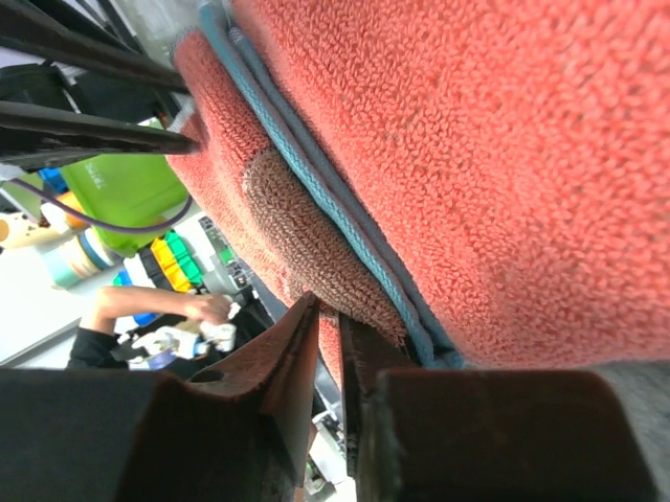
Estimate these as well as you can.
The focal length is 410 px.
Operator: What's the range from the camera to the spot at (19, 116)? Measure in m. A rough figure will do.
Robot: 0.11 m
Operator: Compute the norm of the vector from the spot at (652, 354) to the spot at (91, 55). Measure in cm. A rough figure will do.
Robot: 15 cm
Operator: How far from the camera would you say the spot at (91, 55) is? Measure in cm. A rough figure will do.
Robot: 12 cm
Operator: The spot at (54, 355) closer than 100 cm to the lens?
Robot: No
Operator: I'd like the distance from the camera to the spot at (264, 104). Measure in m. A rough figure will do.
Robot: 0.12 m
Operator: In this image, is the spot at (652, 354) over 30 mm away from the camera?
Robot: Yes
